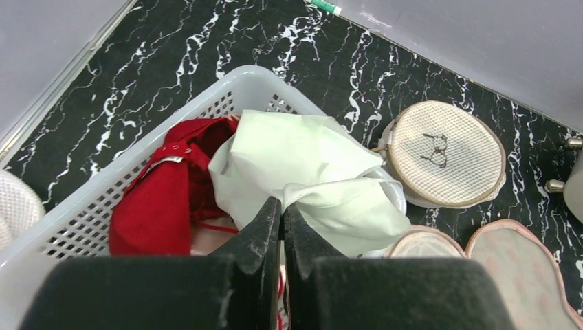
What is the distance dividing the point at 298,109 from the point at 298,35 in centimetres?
23.3

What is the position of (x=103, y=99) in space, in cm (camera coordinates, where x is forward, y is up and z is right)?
(40.6, 9.4, -25.2)

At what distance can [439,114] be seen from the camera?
1.435 ft

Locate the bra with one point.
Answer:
(302, 166)

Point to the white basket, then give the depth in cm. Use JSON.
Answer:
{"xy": [89, 212], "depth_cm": 28.2}

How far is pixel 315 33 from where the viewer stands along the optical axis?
534 mm

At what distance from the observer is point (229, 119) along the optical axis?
34.2 centimetres

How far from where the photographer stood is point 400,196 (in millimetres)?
339

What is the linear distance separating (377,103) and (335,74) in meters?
0.089

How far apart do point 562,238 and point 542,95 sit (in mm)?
285

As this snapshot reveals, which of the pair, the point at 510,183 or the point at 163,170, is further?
the point at 510,183

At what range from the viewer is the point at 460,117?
1.436ft

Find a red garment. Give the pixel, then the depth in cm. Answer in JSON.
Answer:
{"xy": [155, 207], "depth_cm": 27.1}

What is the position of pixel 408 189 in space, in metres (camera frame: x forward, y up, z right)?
(0.412, -0.030, 0.170)

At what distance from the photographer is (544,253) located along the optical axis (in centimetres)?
48.9

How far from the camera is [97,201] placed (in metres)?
0.282

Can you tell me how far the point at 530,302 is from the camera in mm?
456

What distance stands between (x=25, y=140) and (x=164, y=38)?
236 millimetres

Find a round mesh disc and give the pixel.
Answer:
(443,152)

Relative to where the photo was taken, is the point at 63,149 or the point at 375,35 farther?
the point at 375,35
